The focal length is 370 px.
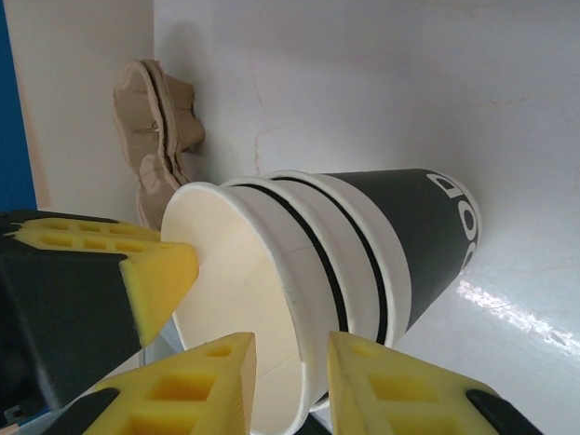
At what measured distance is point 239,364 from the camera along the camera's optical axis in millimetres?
72

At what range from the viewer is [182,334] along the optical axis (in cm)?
15.1

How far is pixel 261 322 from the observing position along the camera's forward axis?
0.153m

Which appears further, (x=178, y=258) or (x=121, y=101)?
(x=121, y=101)

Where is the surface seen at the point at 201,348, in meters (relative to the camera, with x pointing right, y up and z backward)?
(-0.019, -0.029, -0.079)

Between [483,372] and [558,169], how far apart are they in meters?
0.128

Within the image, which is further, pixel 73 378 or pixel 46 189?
pixel 46 189

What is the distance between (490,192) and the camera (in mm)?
200

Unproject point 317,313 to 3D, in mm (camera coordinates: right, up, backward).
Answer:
(7, -25, -94)

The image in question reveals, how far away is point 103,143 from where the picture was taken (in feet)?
1.581

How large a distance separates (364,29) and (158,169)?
22.0 cm

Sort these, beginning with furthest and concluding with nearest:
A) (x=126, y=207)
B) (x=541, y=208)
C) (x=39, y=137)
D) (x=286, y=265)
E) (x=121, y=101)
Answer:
(x=126, y=207) > (x=39, y=137) > (x=121, y=101) > (x=541, y=208) > (x=286, y=265)

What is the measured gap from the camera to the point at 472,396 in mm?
61

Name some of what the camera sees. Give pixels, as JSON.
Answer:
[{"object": "brown cardboard cup carrier", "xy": [159, 126]}]

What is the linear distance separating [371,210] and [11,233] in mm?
121

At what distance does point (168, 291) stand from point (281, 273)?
6.6cm

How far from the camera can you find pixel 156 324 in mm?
132

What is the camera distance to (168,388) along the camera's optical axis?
0.232ft
